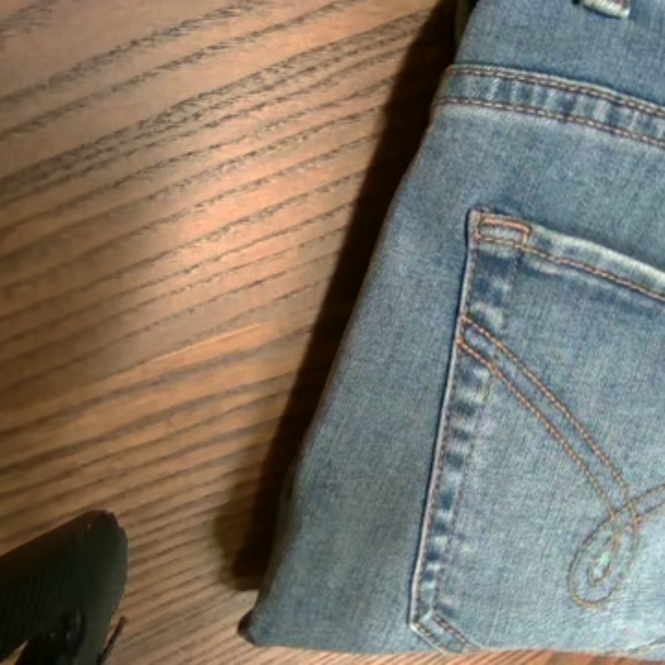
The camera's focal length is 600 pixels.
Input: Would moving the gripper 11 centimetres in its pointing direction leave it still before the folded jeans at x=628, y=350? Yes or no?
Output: no
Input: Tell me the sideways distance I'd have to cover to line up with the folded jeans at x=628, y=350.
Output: 6.4 centimetres to the right
